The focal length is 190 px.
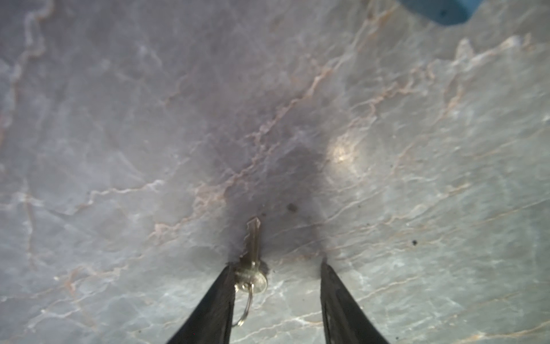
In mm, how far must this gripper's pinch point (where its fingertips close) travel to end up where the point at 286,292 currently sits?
18

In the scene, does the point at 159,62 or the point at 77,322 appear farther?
the point at 77,322

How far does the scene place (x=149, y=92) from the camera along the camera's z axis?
6.3 centimetres

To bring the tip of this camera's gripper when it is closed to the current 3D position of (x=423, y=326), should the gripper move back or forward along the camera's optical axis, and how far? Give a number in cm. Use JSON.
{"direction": "forward", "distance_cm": 2.5}

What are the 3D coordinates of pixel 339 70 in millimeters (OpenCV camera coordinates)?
(19, -28, 60)

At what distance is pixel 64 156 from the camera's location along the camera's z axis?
0.072m

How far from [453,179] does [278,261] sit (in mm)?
81

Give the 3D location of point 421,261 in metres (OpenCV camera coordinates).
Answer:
(0.071, 0.045, 0.096)

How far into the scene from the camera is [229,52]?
58 millimetres

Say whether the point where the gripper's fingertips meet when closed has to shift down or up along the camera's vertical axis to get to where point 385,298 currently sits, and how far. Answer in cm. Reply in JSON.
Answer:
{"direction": "down", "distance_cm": 1.9}

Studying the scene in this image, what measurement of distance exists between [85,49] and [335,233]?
108 mm

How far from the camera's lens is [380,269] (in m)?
0.098

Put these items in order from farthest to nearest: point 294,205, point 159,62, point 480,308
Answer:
1. point 480,308
2. point 294,205
3. point 159,62

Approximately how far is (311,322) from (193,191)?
0.103m

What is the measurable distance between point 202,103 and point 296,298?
0.342 ft

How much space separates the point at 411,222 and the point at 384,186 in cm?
2.4

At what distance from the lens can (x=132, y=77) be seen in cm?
6.1

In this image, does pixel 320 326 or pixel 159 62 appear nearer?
pixel 159 62

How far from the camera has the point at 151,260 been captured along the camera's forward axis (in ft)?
0.308

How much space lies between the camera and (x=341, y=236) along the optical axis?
89 mm

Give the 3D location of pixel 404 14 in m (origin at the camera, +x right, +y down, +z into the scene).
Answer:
(0.036, -0.040, 0.055)

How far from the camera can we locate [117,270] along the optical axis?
9.7cm

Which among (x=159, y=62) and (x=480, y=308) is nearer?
(x=159, y=62)

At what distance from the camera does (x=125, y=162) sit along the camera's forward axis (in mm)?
73

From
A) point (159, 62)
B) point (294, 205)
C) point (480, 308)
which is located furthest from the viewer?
point (480, 308)

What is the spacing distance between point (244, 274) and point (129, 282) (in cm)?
6.2

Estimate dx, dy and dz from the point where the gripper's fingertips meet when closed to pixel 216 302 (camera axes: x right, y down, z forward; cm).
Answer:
(-2.3, -0.1, -2.1)
